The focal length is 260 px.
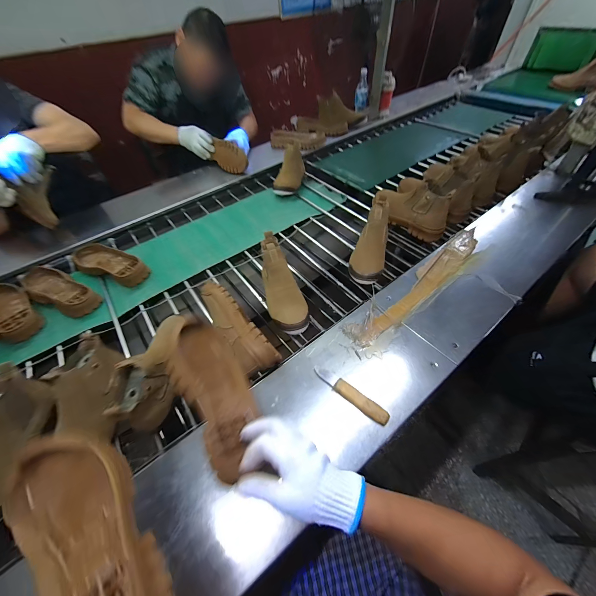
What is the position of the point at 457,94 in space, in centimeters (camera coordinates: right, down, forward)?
(106.8, -136.2, 172.6)

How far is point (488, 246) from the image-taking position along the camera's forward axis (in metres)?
0.743

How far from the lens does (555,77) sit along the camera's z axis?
1719 millimetres

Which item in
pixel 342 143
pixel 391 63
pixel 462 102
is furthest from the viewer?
pixel 462 102

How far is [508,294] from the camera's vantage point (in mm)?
640

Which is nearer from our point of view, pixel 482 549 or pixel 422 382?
pixel 482 549

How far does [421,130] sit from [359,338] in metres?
1.473

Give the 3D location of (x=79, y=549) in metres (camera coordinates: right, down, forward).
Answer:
(-0.253, 0.291, 0.298)

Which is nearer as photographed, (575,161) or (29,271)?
(29,271)

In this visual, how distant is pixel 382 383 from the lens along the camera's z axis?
523 millimetres

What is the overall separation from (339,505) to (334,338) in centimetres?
32.8

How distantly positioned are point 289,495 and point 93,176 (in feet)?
5.739

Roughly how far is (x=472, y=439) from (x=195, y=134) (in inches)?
68.44

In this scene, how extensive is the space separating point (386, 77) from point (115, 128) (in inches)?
67.79

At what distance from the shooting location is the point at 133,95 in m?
1.092

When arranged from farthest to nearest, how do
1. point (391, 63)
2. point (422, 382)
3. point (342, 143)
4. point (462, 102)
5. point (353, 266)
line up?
point (462, 102), point (391, 63), point (342, 143), point (353, 266), point (422, 382)

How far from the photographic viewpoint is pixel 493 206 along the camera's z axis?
1.052m

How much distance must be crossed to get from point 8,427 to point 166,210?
82.2 cm

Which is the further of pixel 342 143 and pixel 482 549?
pixel 342 143

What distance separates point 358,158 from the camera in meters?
1.321

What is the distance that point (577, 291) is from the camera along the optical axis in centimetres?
78.9

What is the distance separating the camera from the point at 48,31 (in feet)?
4.779

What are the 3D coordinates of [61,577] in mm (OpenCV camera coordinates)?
(-257, 304, 280)
